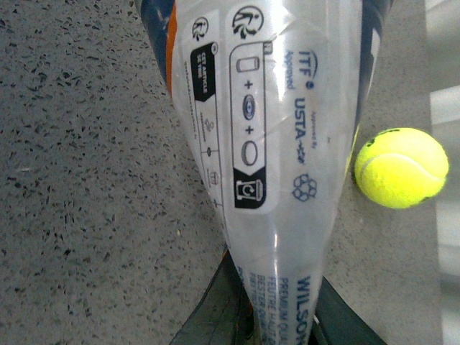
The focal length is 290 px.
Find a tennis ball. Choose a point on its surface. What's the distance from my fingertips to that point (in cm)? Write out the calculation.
Where the fingertips would meet: at (252, 240), depth ≈ 10.0 cm
Tennis ball: at (401, 165), depth ≈ 21.0 cm
Forward = object depth − fingertip depth = 21.0 − 10.0 = 11.0 cm
Right of the fingertips ≈ 11.8 cm
Down from the fingertips ≈ -3.0 cm
Total distance = √(forward² + right² + down²) = √(11.0² + 11.8² + (-3.0)²) = 16.4 cm
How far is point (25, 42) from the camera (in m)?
0.122
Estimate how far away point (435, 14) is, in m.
0.365
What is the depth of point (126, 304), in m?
0.140
